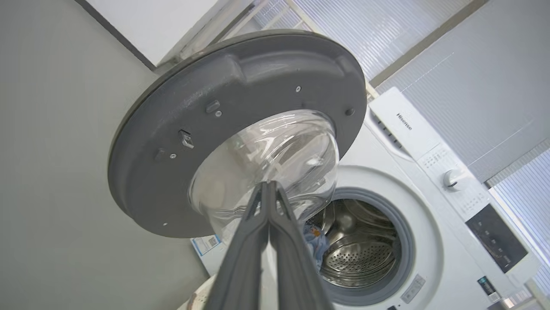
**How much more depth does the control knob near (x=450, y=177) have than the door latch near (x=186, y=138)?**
Depth difference is 0.261 m.

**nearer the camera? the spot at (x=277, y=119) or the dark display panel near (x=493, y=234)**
The spot at (x=277, y=119) is closer to the camera.

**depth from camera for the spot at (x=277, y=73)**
Maybe 0.216 m.

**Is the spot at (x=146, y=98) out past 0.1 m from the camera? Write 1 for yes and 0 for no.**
1

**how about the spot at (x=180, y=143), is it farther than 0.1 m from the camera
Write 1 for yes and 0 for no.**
1

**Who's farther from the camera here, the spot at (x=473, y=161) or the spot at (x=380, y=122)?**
The spot at (x=473, y=161), I'd say.

